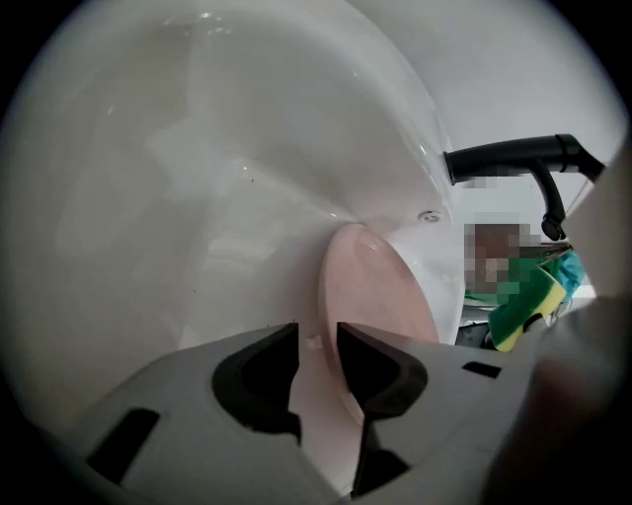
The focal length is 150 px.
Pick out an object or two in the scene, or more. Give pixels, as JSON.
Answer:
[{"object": "plate", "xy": [380, 295]}]

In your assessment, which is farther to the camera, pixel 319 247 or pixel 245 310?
pixel 319 247

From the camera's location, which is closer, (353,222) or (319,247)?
(319,247)

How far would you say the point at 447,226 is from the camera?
0.575 feet

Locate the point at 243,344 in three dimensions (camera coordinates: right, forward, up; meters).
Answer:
(-0.042, 0.073, -0.054)

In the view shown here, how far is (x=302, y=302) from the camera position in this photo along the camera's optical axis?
0.15m

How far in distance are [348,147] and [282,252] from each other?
4.13 inches

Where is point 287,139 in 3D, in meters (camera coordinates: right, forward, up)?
(-0.021, 0.092, 0.081)

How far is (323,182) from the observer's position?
0.448ft

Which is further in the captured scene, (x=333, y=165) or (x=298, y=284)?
(x=298, y=284)

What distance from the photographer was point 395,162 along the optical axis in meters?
0.10

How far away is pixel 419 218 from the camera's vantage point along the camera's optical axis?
171 millimetres

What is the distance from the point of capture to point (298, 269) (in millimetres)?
151

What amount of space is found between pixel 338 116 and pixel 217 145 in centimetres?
8.6

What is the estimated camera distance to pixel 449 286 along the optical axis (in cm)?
29.9

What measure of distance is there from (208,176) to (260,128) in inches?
1.98

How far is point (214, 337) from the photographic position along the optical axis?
9.4 cm

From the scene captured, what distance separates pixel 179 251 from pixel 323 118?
131mm
